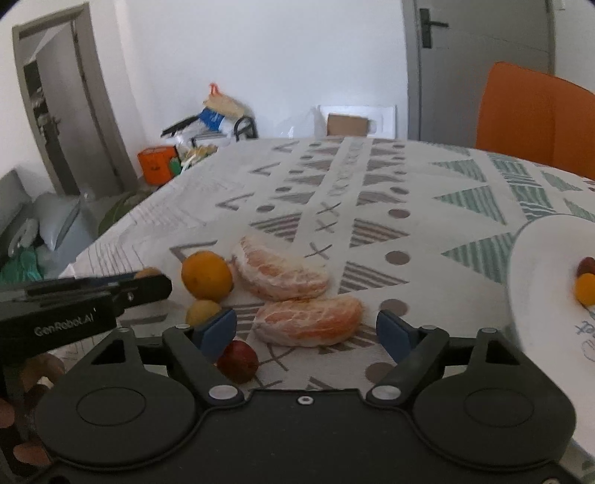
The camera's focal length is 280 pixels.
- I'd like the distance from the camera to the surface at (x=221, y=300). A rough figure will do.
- Looking through the camera, the surface at (x=221, y=300) is about 187 millimeters away.
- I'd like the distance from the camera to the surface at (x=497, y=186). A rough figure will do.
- Looking through the camera, the surface at (x=497, y=186) is about 256 millimeters away.
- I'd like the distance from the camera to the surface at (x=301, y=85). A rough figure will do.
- Looking through the camera, the surface at (x=301, y=85) is about 1456 millimeters away.
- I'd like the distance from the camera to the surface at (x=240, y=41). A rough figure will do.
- Looking through the camera, the surface at (x=240, y=41) is about 1355 millimeters away.
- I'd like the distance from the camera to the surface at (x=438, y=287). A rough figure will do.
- Looking through the camera, the surface at (x=438, y=287) is about 174 millimeters away.
